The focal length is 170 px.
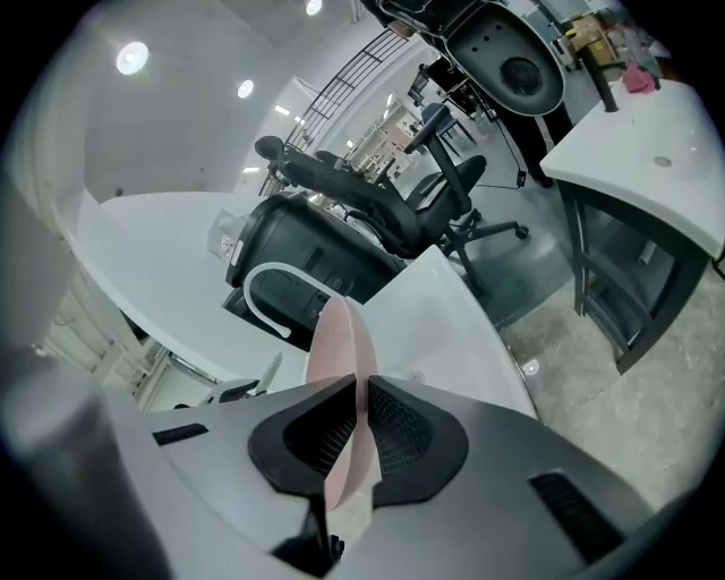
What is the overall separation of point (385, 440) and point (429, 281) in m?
0.340

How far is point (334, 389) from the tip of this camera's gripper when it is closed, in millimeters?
22

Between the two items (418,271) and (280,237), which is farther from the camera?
(280,237)

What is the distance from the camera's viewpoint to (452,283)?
0.321 metres

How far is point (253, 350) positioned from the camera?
61.9cm

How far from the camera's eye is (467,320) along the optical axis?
0.901ft

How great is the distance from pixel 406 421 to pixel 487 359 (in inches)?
9.18

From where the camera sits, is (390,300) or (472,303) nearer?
(472,303)

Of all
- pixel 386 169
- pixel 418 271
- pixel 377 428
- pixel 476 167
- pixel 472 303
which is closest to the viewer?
pixel 377 428

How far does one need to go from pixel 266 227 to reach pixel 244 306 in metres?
0.591

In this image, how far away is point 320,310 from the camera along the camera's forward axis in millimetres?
856

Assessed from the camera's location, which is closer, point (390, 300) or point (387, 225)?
point (390, 300)

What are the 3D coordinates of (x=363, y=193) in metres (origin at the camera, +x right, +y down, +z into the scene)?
(-0.004, -0.346, 0.551)

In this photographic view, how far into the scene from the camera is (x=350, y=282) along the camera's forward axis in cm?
79.3

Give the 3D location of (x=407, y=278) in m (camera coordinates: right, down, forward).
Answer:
(0.112, -0.035, 0.435)

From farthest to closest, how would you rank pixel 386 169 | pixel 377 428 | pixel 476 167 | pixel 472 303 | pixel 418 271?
pixel 386 169, pixel 476 167, pixel 418 271, pixel 472 303, pixel 377 428

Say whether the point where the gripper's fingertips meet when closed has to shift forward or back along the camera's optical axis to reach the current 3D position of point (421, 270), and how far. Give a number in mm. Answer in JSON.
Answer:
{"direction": "forward", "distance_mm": 299}

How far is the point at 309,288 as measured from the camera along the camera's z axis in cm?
78.7

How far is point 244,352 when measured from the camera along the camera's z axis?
588mm

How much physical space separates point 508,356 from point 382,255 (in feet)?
2.609

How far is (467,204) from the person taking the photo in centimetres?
55.5

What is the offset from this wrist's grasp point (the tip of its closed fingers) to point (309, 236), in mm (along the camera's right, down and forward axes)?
(-226, -290, 586)

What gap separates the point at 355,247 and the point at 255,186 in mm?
5580

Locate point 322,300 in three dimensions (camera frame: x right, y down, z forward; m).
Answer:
(-0.207, 0.047, 0.826)

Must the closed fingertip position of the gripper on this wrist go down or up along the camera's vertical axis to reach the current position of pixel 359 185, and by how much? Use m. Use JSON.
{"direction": "up", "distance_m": 0.419}

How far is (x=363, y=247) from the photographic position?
82.5 cm

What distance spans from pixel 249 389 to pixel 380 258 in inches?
30.13
